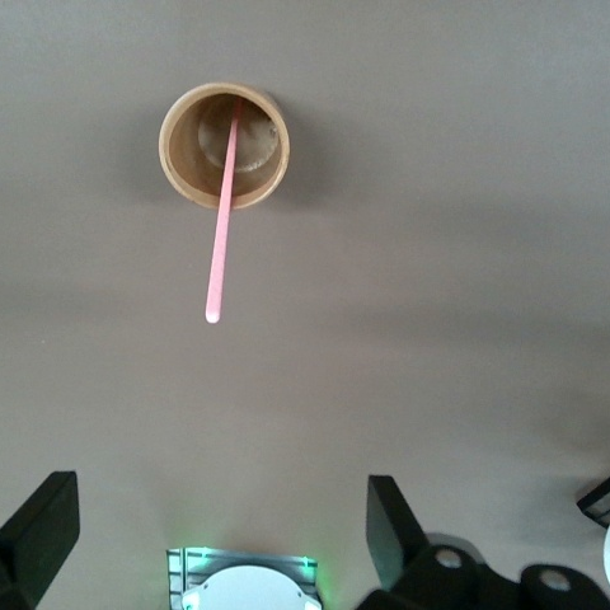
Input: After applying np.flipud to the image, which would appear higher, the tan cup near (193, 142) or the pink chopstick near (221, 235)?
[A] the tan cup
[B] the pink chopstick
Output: [B] the pink chopstick
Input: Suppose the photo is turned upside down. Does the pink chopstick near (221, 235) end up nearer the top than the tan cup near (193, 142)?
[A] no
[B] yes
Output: [B] yes
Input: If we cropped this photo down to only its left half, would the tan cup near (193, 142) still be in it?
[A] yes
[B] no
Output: [A] yes
